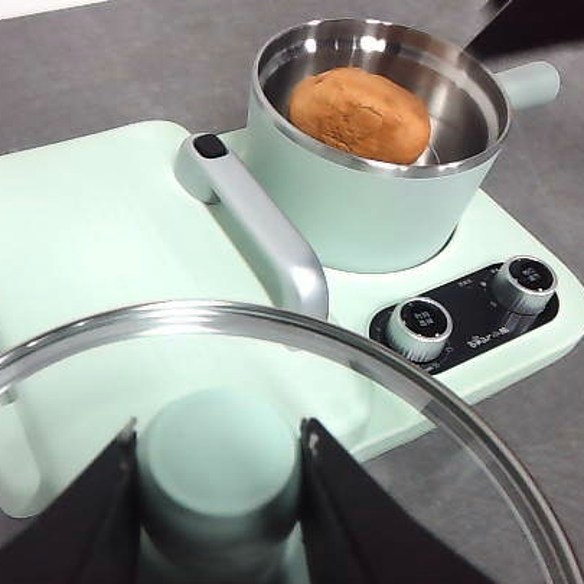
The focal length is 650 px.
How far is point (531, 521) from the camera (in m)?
0.150
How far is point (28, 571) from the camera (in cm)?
7.6
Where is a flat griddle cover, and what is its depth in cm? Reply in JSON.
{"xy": [87, 238], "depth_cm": 37.4}
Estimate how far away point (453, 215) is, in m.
0.402
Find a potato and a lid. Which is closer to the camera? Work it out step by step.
Potato: pixel (361, 114), depth ~ 39.9 cm
Lid: pixel (440, 440), depth ~ 17.4 cm
Comparison: 17.4 < 39.9
Closer: lid
